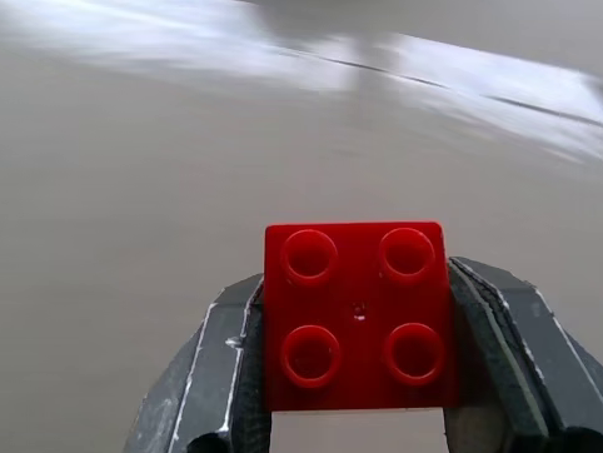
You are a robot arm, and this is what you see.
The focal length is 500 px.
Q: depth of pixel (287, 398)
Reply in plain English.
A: 0.077 m, roughly.
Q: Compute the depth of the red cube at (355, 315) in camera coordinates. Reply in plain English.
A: That's 0.081 m.
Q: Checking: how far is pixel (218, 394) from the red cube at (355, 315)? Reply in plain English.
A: Just about 0.028 m.
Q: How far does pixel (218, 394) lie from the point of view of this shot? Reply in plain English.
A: About 0.063 m from the camera.
